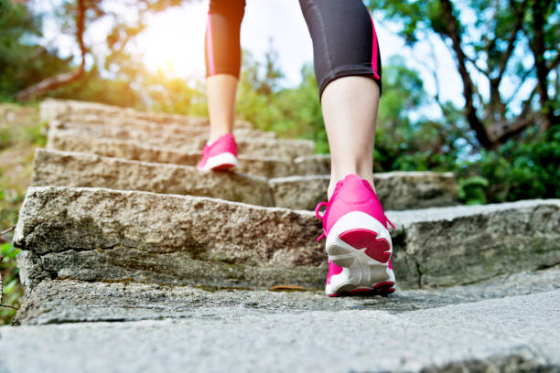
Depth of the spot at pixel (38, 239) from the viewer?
63 cm
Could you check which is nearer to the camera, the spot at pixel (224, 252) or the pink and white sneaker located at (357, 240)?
The pink and white sneaker located at (357, 240)
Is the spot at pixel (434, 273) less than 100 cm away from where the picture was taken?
Yes
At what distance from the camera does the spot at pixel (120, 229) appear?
68 cm
